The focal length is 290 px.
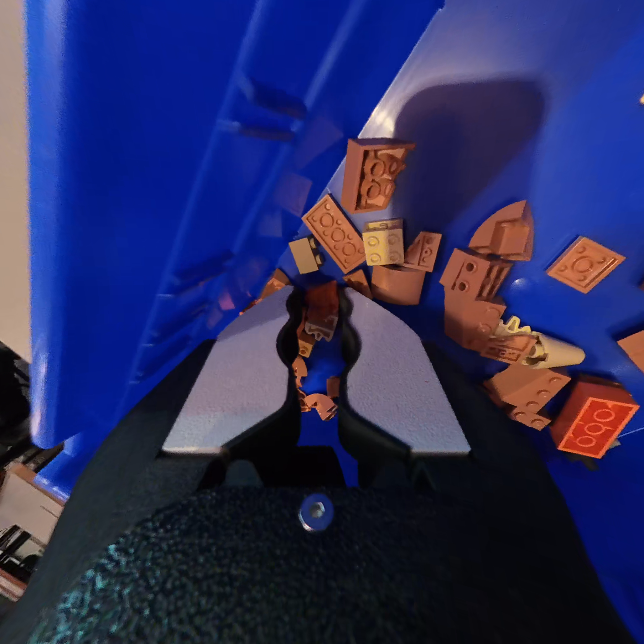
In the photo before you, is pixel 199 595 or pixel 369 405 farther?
pixel 369 405

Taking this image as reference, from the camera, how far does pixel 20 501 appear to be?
1.138 meters

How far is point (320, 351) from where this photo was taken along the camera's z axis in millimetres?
168

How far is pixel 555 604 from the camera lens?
0.041 meters

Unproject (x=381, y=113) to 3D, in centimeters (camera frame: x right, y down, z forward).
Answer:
(2.1, -7.6, 10.3)

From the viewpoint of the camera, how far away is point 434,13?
0.086m

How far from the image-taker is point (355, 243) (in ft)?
0.418

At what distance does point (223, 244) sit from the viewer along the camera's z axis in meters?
0.084

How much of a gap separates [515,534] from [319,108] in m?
0.100

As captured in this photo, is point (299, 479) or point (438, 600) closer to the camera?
point (438, 600)

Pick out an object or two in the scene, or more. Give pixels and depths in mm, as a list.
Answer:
- bin [134, 159]: 43 mm
- dark reddish-brown brick [321, 303]: 140 mm

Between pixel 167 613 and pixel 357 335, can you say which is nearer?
pixel 167 613

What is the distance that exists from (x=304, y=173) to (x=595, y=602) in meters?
0.114

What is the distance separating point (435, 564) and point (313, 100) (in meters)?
0.094

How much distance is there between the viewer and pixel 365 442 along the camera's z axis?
7.0 centimetres

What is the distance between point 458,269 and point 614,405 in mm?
82

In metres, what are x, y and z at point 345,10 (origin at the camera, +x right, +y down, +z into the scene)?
(0.004, -0.061, 0.055)

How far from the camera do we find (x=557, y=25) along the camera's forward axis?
0.267 ft
